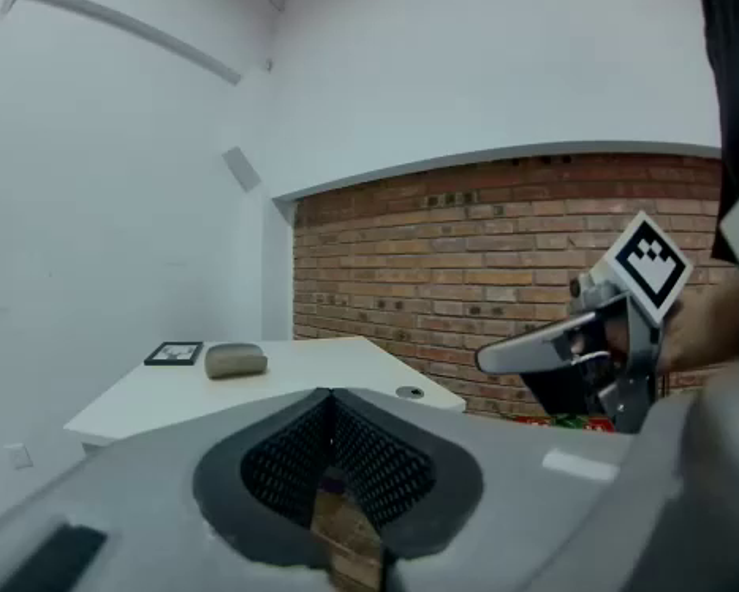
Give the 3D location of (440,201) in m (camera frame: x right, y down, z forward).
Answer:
(0.279, -0.354, 0.869)

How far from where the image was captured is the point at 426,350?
930 mm

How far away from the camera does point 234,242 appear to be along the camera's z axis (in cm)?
104.1

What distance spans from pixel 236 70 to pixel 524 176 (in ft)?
4.895

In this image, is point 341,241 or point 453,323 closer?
point 453,323

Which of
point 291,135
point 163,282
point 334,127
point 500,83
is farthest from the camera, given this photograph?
point 291,135

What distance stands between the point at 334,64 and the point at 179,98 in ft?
2.495

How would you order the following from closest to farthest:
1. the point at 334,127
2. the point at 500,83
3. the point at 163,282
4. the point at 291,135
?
the point at 500,83 → the point at 163,282 → the point at 334,127 → the point at 291,135

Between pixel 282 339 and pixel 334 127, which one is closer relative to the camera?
pixel 334 127

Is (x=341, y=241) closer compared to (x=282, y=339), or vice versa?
(x=341, y=241)

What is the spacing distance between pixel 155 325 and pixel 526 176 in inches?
59.10

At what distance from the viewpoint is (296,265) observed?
3.947ft

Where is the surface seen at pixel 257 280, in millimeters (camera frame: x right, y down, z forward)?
(-539, -67, 1065)

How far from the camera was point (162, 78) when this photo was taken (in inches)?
21.77

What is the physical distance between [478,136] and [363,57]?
0.669 m

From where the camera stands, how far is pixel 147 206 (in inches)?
25.61

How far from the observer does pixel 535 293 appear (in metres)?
0.749

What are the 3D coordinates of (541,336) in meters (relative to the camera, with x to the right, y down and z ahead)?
(0.123, 0.030, 0.157)

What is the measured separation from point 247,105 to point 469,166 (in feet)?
3.795

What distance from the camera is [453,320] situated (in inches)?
34.69

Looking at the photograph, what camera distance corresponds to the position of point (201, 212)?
2.848 ft

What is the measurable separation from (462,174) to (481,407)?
0.865 meters

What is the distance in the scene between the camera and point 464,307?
0.861 meters
